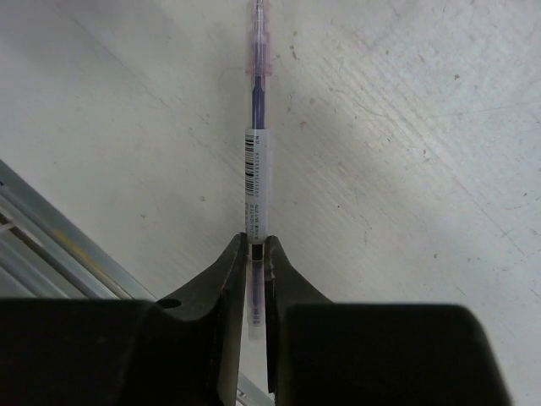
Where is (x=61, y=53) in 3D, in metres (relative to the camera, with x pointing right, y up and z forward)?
(-0.110, 0.081, 0.171)

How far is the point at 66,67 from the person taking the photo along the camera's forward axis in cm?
17.2

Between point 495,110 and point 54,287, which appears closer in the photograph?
point 495,110

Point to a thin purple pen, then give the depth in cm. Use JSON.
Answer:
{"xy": [256, 161], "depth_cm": 13.8}

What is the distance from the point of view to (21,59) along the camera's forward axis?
17.5cm

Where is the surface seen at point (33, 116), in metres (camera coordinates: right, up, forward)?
(-0.132, 0.051, 0.182)

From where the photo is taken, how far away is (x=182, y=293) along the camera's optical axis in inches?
3.31

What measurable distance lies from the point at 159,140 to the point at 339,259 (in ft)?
0.377

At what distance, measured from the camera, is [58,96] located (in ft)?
0.581

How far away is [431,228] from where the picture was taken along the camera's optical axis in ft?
0.546

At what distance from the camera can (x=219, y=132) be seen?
0.169 meters

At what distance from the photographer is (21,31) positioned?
171mm

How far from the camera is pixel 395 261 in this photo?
0.569 feet

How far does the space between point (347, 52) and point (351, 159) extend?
0.163ft

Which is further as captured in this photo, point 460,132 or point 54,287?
point 54,287

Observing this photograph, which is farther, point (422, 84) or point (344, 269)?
point (344, 269)

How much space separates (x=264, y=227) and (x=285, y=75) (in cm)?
7.3

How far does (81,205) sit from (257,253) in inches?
4.53
